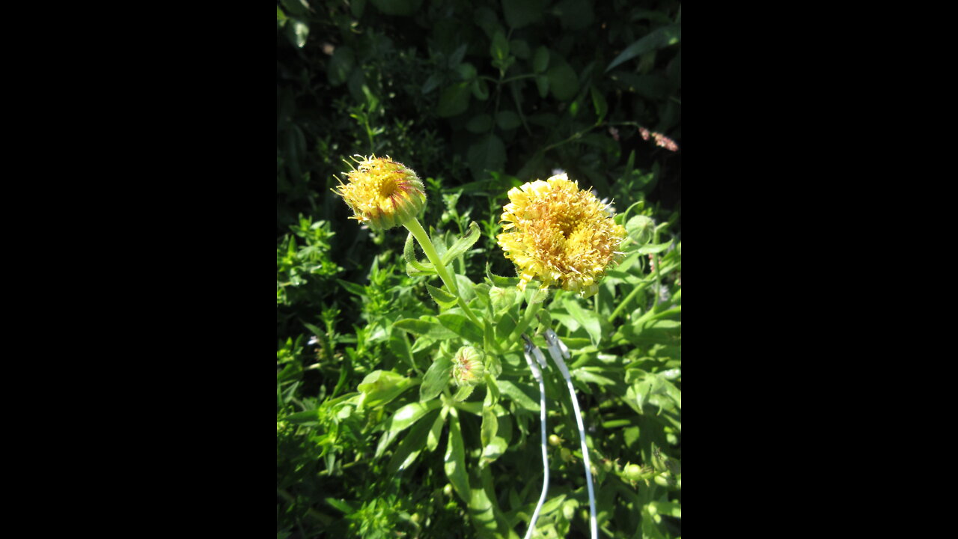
**Question:** How wide is the yellow disc florets at pixel (560, 235) where the fingers would close on it? Use a full sentence.
**Answer:** In reality, the yellow disc florets at pixel (560, 235) is 4.9 centimeters wide.

**Question:** I'm trying to tell which is farther from the camera, the lance-shaped leaf at pixel (457, 461) or the yellow disc florets at pixel (560, 235). Use a full sentence.
**Answer:** Between the lance-shaped leaf at pixel (457, 461) and the yellow disc florets at pixel (560, 235), the object deeper in the scene is the lance-shaped leaf.

**Question:** From this photo, how wide is the lance-shaped leaf at pixel (457, 461)? Use a full sentence.
**Answer:** To grasp the lance-shaped leaf at pixel (457, 461), the gripper must open about 1.2 centimeters.

**Question:** Roughly how far is the yellow disc florets at pixel (560, 235) from the lance-shaped leaf at pixel (457, 461) in the actual scene? Use a full sentence.
**Answer:** Measured point to point, the yellow disc florets at pixel (560, 235) and the lance-shaped leaf at pixel (457, 461) are 16.0 centimeters apart.

